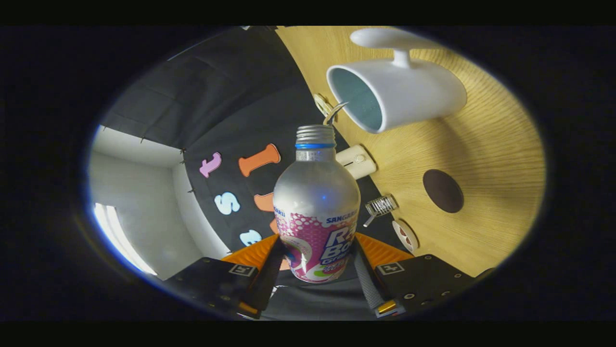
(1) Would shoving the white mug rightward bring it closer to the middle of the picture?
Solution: no
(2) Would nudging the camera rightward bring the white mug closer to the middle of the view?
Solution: yes
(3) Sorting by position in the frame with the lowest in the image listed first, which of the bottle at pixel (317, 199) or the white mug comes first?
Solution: the bottle
